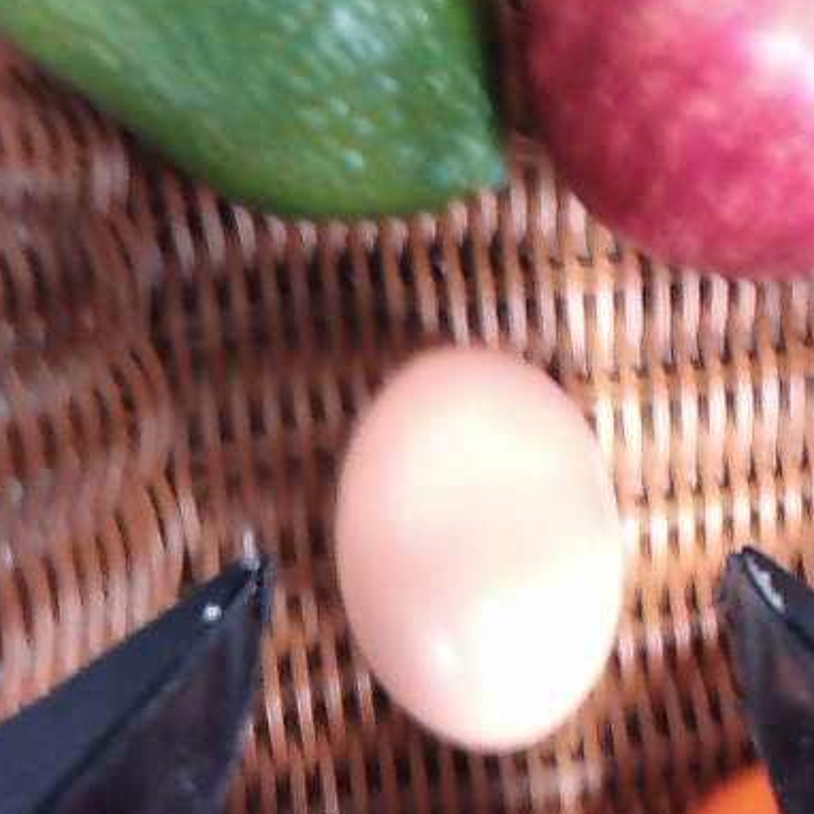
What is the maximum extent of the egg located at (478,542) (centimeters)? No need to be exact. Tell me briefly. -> Somewhere around 6 cm.
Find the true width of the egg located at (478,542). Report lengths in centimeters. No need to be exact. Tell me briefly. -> Best guess: 4 cm.
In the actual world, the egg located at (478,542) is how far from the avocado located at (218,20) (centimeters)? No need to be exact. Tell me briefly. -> Roughly 7 cm in a straight line.
